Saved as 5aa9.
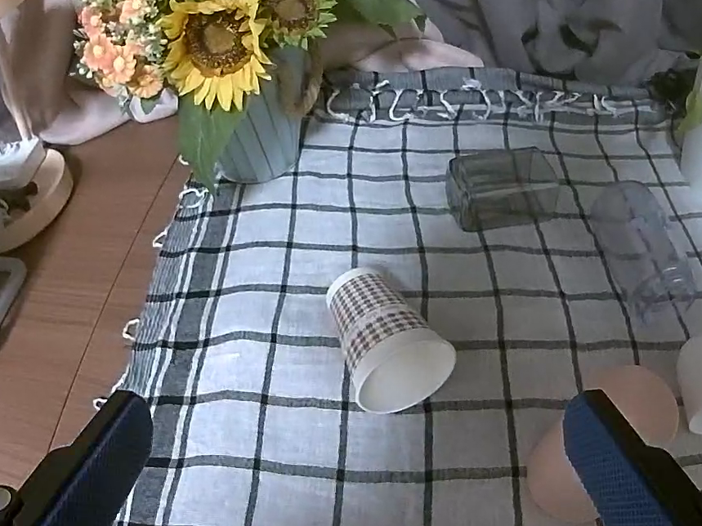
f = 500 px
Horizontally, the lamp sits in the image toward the left.
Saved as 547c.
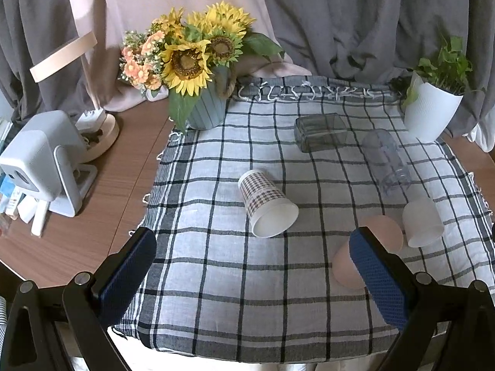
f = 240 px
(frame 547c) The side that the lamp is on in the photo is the left.
